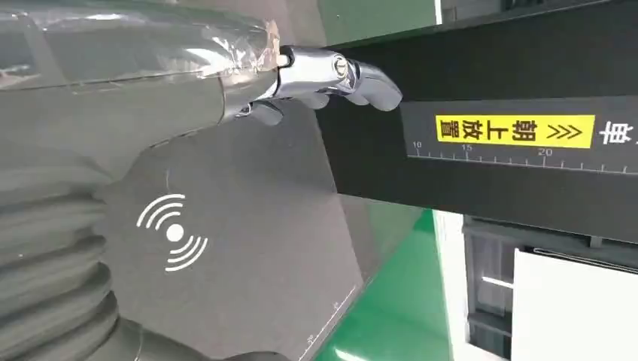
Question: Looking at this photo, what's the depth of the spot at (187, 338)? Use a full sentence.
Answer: The depth of the spot at (187, 338) is 231 millimetres.

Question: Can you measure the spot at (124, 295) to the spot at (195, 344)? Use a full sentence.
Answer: The distance separating the spot at (124, 295) and the spot at (195, 344) is roughly 70 millimetres.

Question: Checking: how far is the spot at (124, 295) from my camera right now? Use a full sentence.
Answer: The distance between the lens and the spot at (124, 295) is 197 millimetres.

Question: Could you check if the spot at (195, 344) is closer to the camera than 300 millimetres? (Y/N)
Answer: Y.

